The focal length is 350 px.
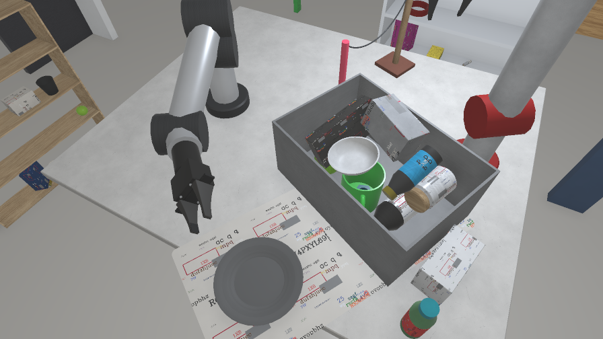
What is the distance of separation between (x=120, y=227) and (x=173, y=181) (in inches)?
54.34

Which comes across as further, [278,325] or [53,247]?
[53,247]

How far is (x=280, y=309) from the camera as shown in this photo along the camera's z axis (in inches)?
26.13

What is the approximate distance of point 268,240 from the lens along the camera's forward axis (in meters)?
0.75

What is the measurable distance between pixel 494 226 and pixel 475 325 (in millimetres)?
232

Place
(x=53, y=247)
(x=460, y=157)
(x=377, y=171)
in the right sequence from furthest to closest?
1. (x=53, y=247)
2. (x=377, y=171)
3. (x=460, y=157)

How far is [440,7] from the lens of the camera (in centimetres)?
155.5

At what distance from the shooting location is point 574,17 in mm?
529

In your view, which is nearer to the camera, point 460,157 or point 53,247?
point 460,157

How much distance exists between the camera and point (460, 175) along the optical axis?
740mm

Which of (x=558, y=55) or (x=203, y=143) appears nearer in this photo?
(x=558, y=55)

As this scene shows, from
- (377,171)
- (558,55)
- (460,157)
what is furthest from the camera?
(377,171)

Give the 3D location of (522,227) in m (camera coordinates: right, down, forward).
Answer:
(0.489, 0.129, 0.772)

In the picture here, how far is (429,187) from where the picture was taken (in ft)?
2.28

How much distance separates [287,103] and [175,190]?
46.6cm

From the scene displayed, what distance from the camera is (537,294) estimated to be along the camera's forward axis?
1601 millimetres

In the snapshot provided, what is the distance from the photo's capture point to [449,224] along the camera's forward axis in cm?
68.1

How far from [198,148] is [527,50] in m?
0.66

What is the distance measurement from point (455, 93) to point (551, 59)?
45.5 centimetres

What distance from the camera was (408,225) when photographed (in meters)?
0.78

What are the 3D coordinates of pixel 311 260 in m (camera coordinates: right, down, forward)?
(0.022, 0.192, 0.735)

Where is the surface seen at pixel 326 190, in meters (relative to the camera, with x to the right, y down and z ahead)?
(0.051, 0.041, 0.699)

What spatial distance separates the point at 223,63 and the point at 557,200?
1.90m
